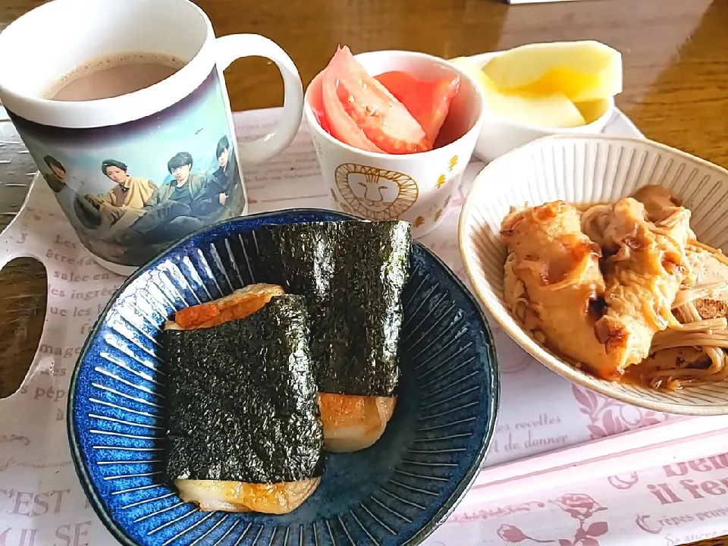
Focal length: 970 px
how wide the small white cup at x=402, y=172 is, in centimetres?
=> 8.0cm.
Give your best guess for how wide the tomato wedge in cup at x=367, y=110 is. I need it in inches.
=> 1.2in.
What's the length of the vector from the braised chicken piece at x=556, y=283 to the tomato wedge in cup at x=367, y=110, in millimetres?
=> 116mm.
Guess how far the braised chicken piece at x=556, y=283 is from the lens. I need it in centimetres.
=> 40.0cm.
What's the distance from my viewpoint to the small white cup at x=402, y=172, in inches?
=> 16.5in.
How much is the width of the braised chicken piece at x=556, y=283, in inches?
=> 1.6in.
